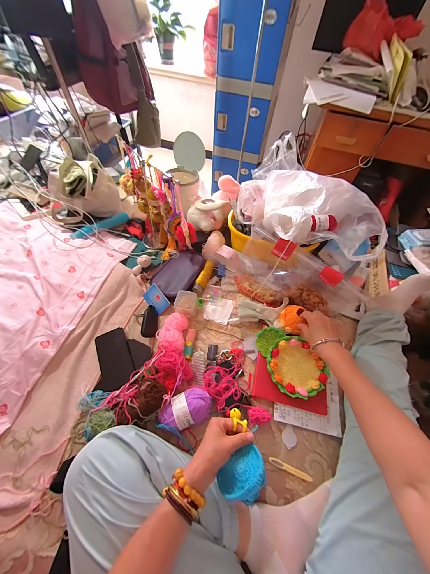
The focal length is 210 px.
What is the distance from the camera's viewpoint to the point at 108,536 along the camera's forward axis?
11.48 inches

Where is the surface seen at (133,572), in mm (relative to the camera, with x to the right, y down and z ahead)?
(-98, 345, 255)

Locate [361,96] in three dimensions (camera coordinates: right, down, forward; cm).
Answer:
(66.0, -85.7, 95.1)

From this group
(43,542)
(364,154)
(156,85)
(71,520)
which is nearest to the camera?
(71,520)

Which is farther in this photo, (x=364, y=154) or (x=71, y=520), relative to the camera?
(x=364, y=154)

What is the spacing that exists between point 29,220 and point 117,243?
0.365 metres

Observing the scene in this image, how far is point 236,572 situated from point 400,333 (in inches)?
24.62

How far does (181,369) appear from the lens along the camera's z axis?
0.486 m

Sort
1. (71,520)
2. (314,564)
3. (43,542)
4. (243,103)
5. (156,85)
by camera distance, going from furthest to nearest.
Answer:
(156,85) > (243,103) > (43,542) > (314,564) > (71,520)

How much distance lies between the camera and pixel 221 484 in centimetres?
35.7

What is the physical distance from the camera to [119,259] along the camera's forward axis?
70.2cm

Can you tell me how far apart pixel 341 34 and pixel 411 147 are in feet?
2.617

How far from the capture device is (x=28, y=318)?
0.567 metres

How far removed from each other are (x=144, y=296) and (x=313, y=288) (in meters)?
0.517

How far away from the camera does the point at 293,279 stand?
0.655 metres

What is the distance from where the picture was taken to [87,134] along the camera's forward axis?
39.05 inches

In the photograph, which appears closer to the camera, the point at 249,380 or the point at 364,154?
the point at 249,380

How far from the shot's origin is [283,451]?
463mm

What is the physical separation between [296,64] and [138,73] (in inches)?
42.89

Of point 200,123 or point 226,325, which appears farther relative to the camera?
point 200,123

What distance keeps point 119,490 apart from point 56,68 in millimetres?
1297

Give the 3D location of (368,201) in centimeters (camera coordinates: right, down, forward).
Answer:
(32.0, -17.8, 43.8)

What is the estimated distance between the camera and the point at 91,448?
0.353 m
